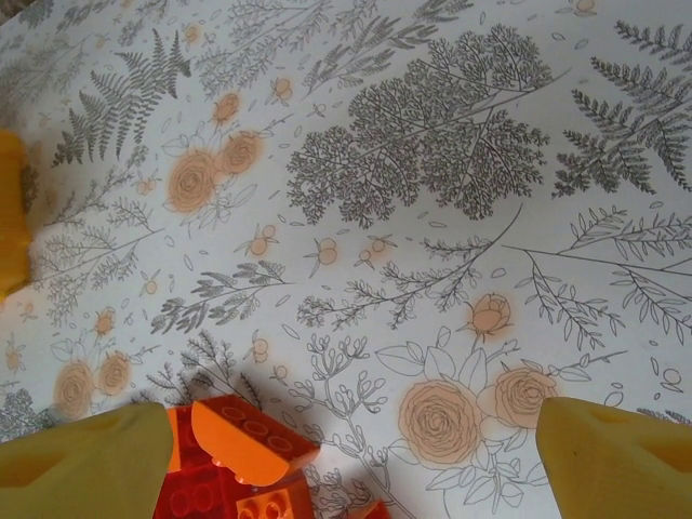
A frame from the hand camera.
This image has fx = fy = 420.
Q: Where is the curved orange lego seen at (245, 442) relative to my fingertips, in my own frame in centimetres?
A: left by 5.0, down by 9.4, forward by 7.7
